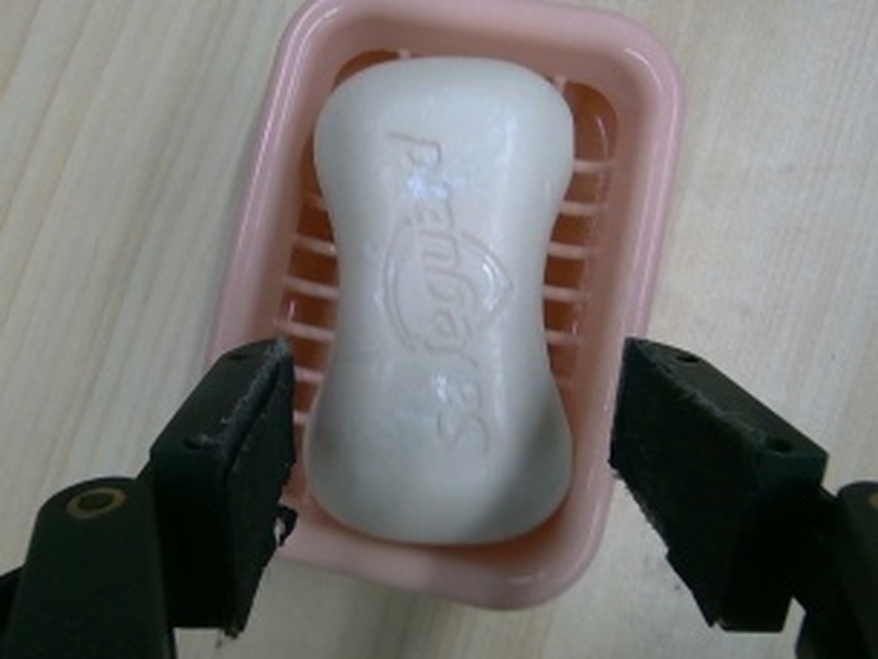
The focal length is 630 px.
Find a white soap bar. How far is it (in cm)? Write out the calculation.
Pixel: (436, 444)
Edges: (438, 58), (438, 542)
Apparent span = 542 − 58 = 484 px
True span ≈ 8.9 cm
Distance from the camera = focal length × true span ÷ apparent span = 630 × 8.9 ÷ 484 = 11.6 cm
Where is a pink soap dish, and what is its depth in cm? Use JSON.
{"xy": [585, 47], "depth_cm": 13.0}
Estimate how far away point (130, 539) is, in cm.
6.1
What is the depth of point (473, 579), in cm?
12.1
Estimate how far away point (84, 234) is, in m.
0.165
